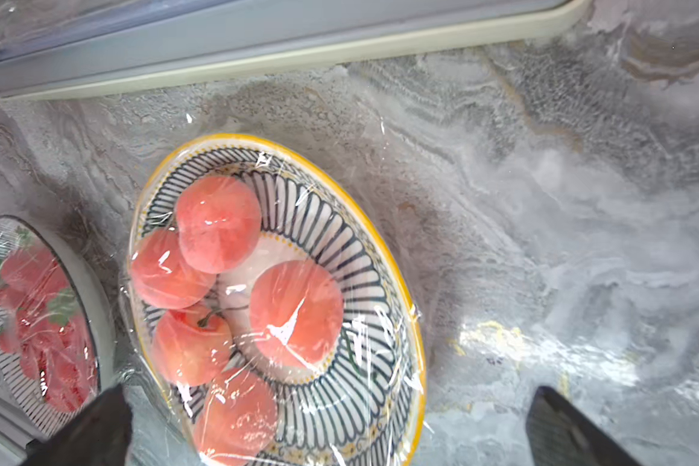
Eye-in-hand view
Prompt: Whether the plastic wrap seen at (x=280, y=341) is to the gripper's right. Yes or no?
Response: No

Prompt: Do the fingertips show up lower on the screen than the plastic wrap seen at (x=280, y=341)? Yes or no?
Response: Yes.

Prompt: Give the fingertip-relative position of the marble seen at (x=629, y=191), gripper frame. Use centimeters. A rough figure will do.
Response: Shift 12 centimeters right, 1 centimeter up and 8 centimeters forward.

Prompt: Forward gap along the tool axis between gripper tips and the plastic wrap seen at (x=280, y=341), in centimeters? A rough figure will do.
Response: About 8 centimeters along the axis.

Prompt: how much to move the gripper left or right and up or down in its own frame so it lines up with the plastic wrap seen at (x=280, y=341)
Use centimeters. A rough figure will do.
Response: The sideways and vertical offset from the gripper's axis to the plastic wrap seen at (x=280, y=341) is 2 centimeters left and 7 centimeters down.

